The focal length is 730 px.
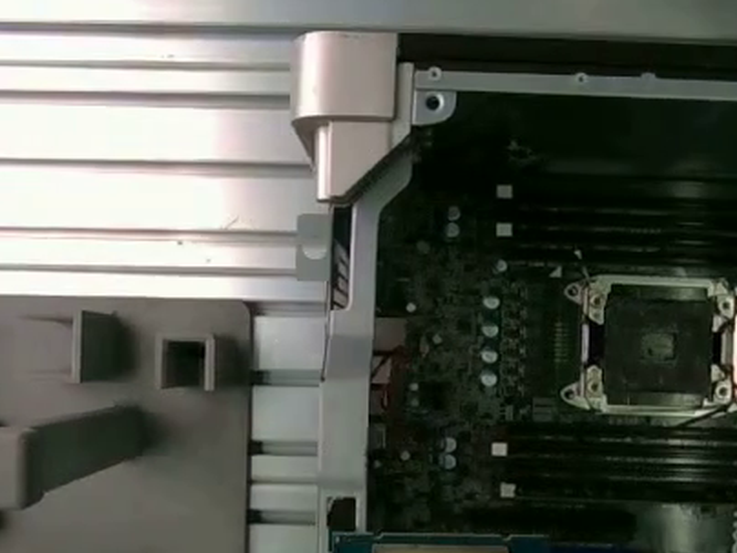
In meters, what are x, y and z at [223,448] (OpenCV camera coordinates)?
(-0.082, 0.097, 0.405)

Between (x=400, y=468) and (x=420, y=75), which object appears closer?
(x=420, y=75)

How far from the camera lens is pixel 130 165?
0.431 metres

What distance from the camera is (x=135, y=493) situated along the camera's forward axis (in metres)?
0.404

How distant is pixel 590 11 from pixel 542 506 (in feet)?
0.929

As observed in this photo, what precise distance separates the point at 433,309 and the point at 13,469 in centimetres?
21.6

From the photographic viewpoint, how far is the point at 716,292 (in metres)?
0.385

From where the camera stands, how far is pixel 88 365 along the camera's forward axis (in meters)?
0.382

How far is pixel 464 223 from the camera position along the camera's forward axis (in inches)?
15.59

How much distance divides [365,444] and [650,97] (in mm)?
152

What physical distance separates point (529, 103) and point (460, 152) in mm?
96

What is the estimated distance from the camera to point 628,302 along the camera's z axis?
1.268 ft

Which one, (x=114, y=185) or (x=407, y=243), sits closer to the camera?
(x=407, y=243)

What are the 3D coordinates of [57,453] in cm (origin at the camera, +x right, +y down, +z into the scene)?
(-13.1, 7.4, 30.2)

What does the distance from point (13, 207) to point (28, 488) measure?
214 millimetres

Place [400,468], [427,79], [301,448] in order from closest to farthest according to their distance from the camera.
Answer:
[427,79] < [400,468] < [301,448]

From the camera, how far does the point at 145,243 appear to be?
42.6cm

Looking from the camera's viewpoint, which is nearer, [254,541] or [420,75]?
[420,75]

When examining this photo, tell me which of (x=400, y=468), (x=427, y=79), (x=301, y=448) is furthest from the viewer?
(x=301, y=448)

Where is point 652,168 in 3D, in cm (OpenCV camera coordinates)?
(14.7, -5.5, 37.6)

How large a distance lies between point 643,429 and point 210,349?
0.234 meters

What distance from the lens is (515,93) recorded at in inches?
9.97

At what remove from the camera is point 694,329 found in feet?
1.257
